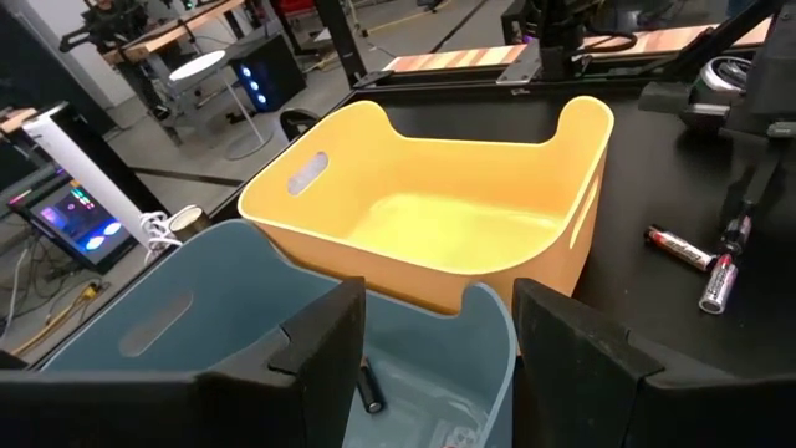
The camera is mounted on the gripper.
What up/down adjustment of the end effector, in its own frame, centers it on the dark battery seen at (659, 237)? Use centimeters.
6.0 cm down
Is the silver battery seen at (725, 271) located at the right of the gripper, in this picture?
Yes
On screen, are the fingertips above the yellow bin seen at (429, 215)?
No
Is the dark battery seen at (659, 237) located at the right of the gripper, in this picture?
Yes
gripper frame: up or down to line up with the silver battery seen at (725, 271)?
Down
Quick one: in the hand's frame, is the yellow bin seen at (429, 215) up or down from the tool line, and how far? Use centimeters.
8.1 cm down
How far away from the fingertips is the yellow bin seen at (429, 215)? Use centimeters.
Approx. 32.9 cm
